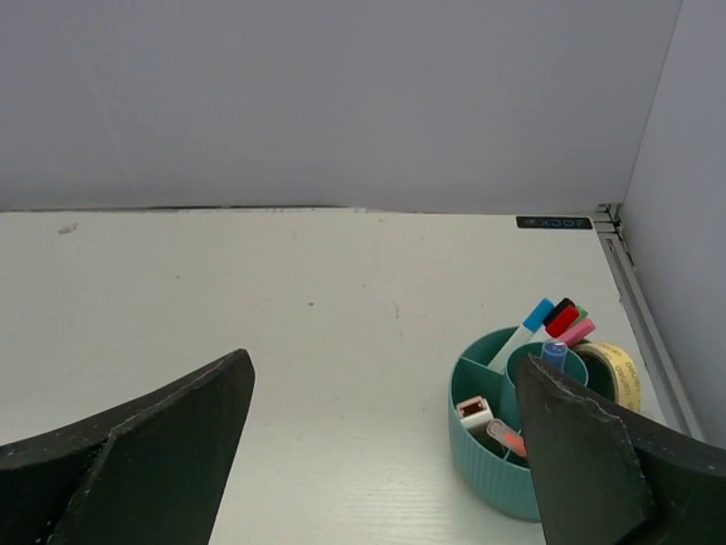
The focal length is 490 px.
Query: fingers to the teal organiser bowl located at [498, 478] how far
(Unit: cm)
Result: Approximately 25.4 cm.
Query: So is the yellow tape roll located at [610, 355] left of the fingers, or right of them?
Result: Right!
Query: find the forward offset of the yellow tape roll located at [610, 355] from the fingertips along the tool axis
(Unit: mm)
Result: Looks like 127 mm.
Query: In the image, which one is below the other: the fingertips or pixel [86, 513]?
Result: In the image, pixel [86, 513] is below the fingertips.
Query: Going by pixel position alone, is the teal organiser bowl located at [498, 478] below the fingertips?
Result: Yes.
